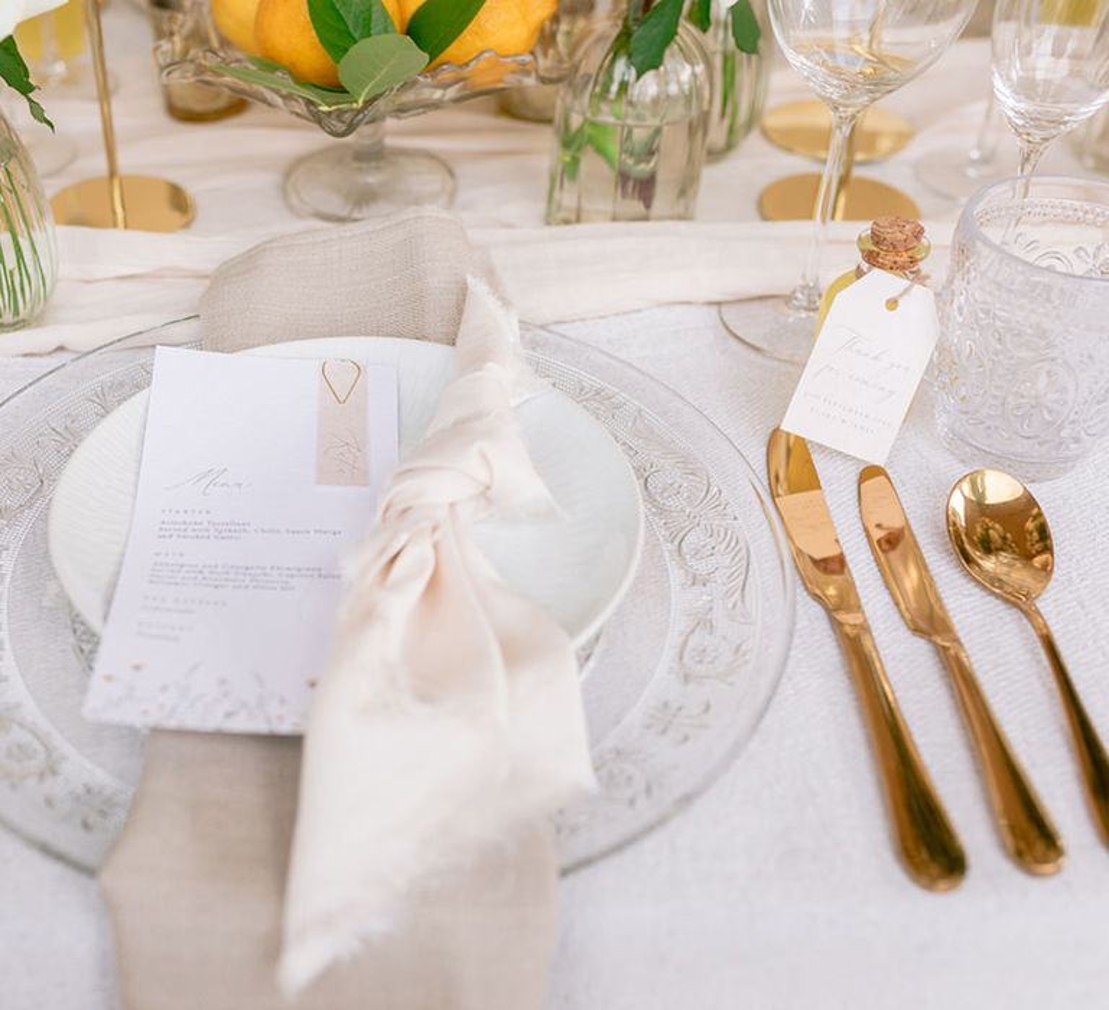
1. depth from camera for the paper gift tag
30.1 inches or so.
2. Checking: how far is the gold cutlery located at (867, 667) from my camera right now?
26.6 inches.
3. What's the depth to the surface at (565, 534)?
26.6 inches from the camera.
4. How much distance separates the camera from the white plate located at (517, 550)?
About 26.4 inches.
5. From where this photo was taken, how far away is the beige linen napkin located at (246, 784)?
Somewhere near 23.5 inches.
